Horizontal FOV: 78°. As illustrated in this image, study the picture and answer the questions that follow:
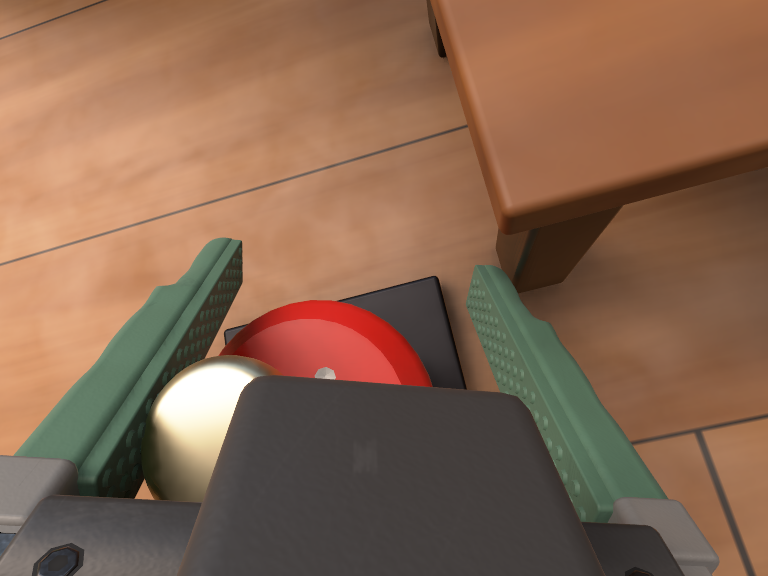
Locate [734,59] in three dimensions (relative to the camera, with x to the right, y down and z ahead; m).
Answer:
(0.058, -0.038, 0.078)

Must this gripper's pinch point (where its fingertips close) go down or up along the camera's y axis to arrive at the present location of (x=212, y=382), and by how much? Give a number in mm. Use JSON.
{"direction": "down", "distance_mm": 23}

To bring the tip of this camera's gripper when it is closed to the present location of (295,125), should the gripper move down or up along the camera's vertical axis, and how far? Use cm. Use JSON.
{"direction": "up", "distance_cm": 7.2}

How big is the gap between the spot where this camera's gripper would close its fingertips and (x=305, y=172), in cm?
7.2

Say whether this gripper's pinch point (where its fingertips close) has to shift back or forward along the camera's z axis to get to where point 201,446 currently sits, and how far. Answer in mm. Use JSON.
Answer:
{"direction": "back", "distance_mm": 83}

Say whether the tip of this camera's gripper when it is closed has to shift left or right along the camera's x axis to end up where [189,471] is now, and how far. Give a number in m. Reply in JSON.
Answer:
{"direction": "left", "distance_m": 0.026}

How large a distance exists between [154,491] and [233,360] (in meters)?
0.027

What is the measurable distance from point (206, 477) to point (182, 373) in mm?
20

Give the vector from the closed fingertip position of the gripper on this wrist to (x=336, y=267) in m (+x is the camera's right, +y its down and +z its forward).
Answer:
(-0.012, -0.004, 0.034)

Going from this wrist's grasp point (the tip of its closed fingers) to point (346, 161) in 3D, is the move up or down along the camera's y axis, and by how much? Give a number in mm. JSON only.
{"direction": "up", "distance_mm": 52}

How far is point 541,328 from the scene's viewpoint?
0.131 metres

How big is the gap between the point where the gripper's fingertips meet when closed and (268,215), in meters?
0.069

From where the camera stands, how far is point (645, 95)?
0.259 feet

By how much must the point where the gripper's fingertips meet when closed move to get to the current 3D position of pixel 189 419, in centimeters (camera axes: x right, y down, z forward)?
(-2.7, 2.9, -8.2)

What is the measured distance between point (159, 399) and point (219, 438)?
0.015 m

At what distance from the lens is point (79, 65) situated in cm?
25.6

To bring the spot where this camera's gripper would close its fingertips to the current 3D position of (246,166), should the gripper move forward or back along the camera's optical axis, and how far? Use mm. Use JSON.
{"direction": "forward", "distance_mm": 54}

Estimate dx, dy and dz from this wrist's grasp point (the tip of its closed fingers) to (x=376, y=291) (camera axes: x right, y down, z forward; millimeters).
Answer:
(6, 7, 19)

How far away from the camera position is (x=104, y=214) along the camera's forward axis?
231 mm

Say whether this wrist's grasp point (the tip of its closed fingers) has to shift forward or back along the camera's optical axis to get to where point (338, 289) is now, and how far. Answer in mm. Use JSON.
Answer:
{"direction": "forward", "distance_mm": 32}
